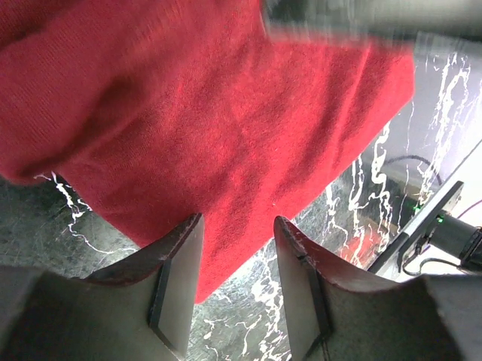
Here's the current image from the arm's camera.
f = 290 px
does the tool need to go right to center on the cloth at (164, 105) nope
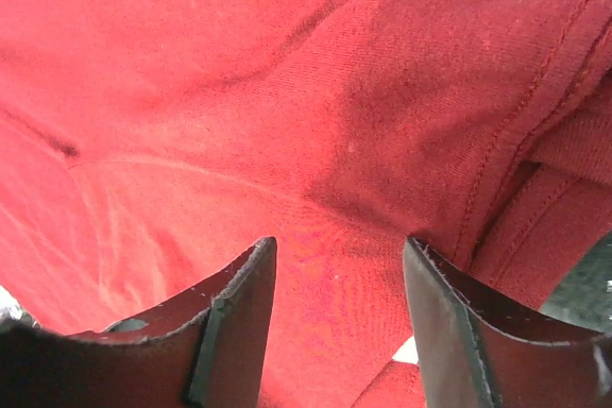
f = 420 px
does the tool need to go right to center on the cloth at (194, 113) nope
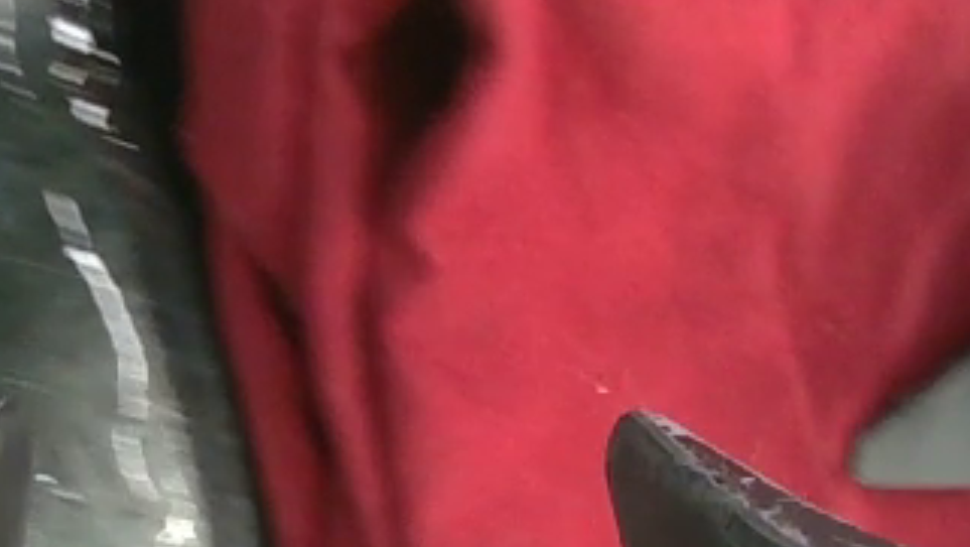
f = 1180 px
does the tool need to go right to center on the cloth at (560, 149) yep
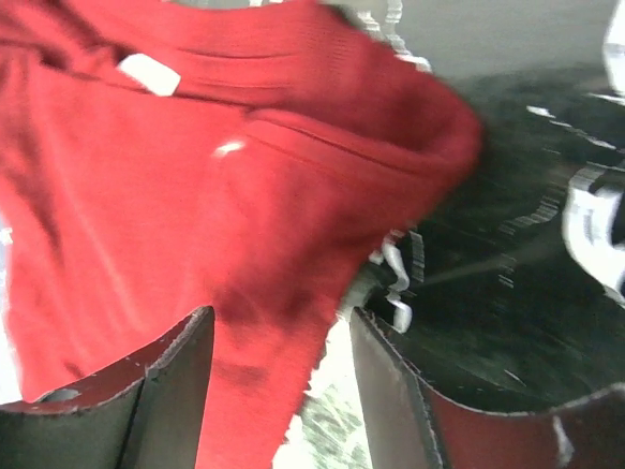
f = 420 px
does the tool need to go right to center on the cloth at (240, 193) nope
